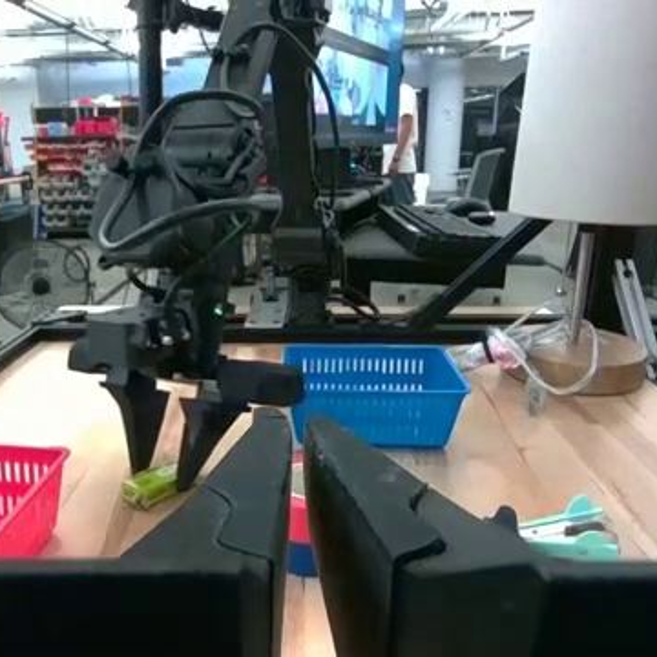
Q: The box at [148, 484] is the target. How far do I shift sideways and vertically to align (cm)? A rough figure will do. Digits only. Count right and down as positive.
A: -8, 20
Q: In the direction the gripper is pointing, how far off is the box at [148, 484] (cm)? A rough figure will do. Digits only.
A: 28
